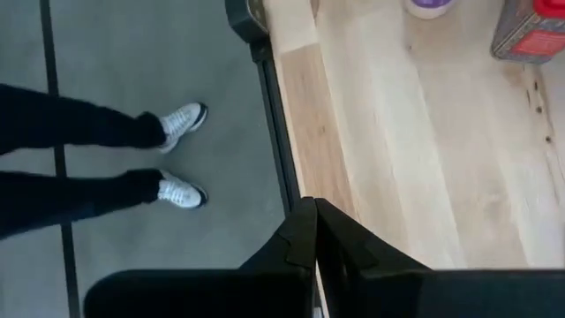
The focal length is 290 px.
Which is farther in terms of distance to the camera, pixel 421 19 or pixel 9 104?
pixel 9 104

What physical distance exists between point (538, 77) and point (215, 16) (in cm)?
125.9

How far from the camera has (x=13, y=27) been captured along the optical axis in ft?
5.398

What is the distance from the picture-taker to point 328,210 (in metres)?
0.091

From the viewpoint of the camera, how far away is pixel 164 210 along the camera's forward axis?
4.158ft

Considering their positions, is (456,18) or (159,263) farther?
(159,263)

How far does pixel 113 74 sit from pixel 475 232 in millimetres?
1610

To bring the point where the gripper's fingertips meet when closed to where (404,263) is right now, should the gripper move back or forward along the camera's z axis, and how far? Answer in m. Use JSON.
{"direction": "back", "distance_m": 0.050}

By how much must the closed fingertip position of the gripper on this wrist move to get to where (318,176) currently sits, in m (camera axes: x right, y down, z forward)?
(0.022, -0.002, 0.193)

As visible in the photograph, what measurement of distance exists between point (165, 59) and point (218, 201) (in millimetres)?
702

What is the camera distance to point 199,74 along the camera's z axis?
125.5 cm

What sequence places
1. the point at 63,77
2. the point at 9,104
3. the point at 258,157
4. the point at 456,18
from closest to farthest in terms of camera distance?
the point at 456,18 < the point at 9,104 < the point at 258,157 < the point at 63,77

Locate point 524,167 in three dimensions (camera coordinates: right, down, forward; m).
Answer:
(0.208, 0.006, 0.248)

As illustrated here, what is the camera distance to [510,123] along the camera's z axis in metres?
0.253

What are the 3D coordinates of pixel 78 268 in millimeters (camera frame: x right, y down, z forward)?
(-1035, 535, 1397)

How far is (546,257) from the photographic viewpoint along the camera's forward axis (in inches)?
9.46

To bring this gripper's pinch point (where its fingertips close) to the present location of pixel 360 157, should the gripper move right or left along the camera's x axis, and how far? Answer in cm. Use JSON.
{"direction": "right", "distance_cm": 6.4}

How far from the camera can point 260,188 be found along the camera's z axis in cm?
115.4

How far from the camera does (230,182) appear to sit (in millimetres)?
1192

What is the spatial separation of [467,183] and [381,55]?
148 mm

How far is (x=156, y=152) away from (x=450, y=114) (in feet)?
4.179

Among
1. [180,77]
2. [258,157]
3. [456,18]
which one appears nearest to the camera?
[456,18]

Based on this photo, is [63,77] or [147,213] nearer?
[147,213]

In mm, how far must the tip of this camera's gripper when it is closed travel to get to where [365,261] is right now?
49

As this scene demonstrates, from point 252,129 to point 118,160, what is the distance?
0.695 metres

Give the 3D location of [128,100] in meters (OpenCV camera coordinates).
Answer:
(-0.761, -0.289, 1.359)

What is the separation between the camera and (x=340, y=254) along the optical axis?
2.72 inches
